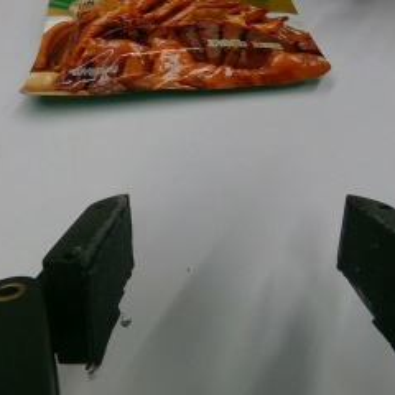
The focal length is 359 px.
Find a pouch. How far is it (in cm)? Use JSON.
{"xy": [178, 50], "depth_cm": 19.9}
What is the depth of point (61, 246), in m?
0.072
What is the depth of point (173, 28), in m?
0.210
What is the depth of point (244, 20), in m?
0.220
